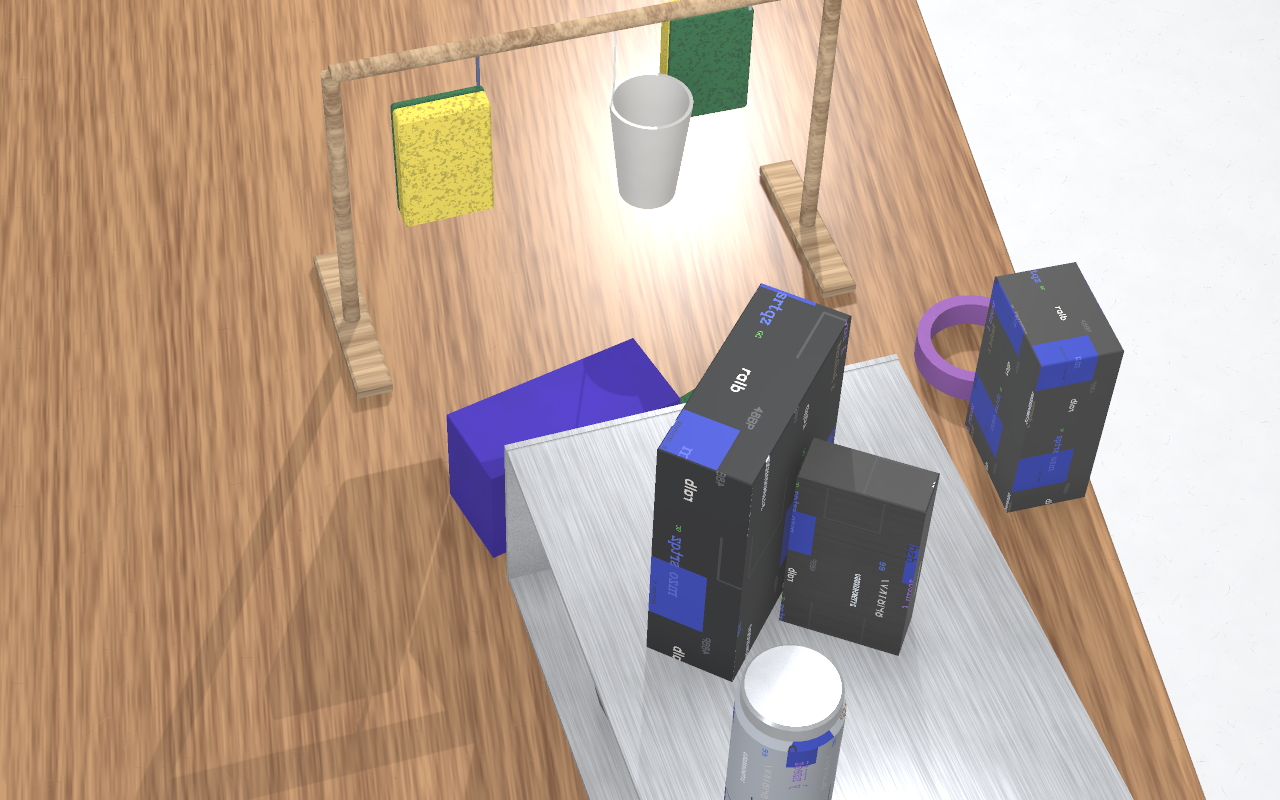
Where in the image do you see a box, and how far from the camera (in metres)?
(740, 478), 1.432 metres

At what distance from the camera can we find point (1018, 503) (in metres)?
1.883

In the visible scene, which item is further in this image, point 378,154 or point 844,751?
point 378,154

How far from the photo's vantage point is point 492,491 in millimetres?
1783

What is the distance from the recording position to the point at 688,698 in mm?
1577

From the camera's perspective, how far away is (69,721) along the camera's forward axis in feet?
5.699

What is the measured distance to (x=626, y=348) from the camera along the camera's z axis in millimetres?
1860

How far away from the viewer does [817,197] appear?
2.050 m

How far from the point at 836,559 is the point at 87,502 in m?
0.643

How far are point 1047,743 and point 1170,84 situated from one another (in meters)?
2.084

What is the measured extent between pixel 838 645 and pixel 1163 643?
1308 mm

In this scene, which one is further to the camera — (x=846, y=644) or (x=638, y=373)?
(x=638, y=373)

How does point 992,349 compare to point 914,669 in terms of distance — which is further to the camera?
point 992,349

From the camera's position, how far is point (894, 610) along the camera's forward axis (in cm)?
156.8

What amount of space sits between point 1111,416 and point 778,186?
1075 millimetres

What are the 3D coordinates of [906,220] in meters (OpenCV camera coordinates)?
(0.234, -0.157, 2.101)

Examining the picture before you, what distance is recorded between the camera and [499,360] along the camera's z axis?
1979mm

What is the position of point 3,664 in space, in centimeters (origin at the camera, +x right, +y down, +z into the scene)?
(-46.9, 19.5, 176.8)
